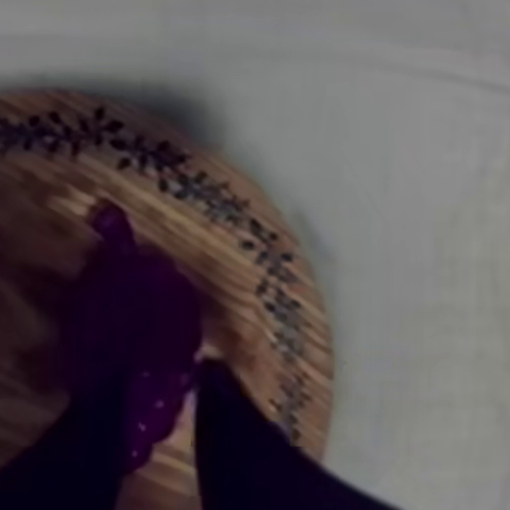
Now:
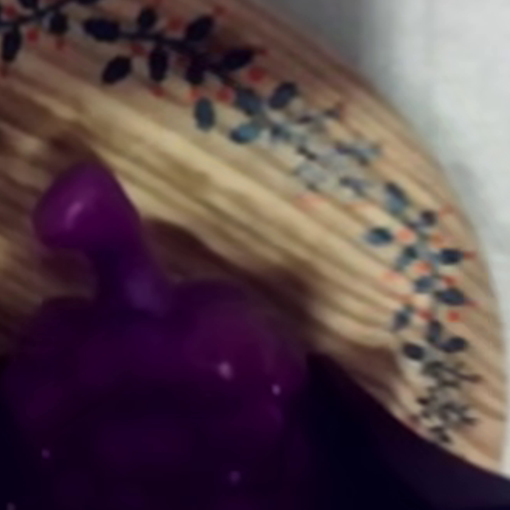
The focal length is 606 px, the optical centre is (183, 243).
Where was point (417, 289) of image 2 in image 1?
[269, 273]
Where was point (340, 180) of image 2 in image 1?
[227, 217]
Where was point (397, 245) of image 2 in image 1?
[257, 250]
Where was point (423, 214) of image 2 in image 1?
[270, 235]
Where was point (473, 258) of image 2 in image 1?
[299, 258]
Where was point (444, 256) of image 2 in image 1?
[283, 257]
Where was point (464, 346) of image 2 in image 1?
[298, 306]
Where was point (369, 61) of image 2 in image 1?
[247, 161]
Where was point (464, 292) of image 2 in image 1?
[296, 276]
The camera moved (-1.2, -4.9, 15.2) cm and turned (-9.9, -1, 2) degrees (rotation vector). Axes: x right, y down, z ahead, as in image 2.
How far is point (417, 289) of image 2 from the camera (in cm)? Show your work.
In image 1: (269, 273)
Lens distortion: too large to triangulate
Estimated depth ≈ 14.3 cm
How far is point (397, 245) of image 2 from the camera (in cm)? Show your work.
In image 1: (257, 250)
Lens distortion: too large to triangulate
Estimated depth ≈ 14.0 cm
